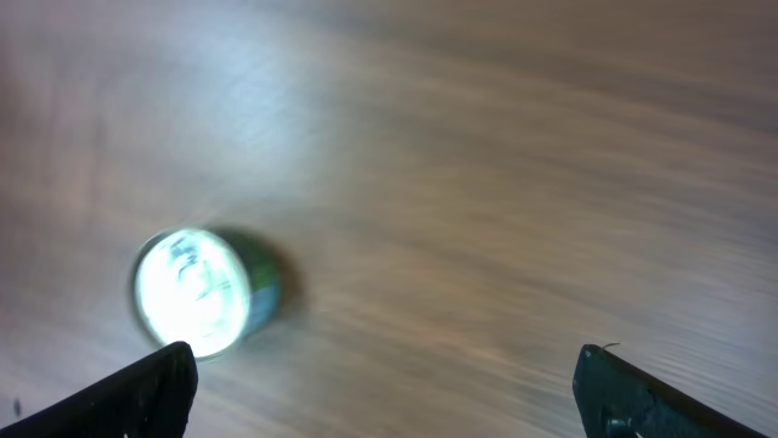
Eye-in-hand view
Question: How far are the pincers' tips from the metal can?
Answer: 0.150 m

